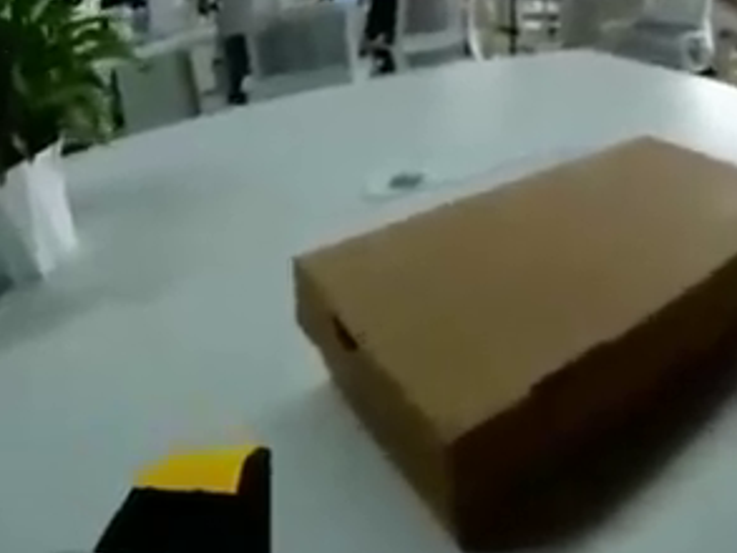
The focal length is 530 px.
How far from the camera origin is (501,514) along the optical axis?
8.82 inches

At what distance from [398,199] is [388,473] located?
1.103 feet

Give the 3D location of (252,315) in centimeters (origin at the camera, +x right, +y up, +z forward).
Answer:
(-9.4, -3.2, 42.2)

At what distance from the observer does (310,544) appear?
246 millimetres

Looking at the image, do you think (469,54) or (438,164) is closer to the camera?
(438,164)

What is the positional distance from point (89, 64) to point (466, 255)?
21.58 inches

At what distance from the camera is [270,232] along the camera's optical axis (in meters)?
0.539

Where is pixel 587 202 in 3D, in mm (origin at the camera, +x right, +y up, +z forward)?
(130, 44, 296)

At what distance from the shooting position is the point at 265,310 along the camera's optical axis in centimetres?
42.5

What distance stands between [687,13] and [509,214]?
301.3 cm

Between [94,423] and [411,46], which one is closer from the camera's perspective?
[94,423]

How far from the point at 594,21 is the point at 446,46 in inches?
52.39

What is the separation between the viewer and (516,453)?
0.659ft

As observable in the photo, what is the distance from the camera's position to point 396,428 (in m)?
0.233

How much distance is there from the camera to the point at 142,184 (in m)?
0.741

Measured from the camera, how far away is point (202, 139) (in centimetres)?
88.7

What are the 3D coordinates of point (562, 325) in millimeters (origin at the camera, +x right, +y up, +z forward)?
(80, -22, 213)

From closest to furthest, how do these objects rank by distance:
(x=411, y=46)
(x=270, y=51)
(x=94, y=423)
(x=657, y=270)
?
1. (x=657, y=270)
2. (x=94, y=423)
3. (x=270, y=51)
4. (x=411, y=46)

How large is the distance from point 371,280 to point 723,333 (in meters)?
0.207

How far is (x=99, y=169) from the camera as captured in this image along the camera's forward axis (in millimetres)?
850

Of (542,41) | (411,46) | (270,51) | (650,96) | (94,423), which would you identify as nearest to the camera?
(94,423)

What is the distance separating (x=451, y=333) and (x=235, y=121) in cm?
84.6

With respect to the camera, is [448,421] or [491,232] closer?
[448,421]
